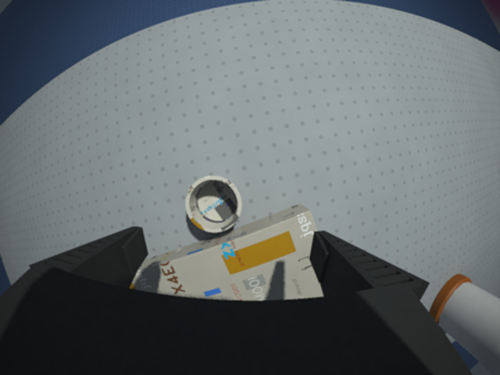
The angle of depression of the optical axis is 86°.
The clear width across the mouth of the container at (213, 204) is 4 centimeters.
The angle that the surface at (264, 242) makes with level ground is 0°.
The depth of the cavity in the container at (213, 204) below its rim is 2 centimeters.
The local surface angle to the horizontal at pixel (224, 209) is 0°.
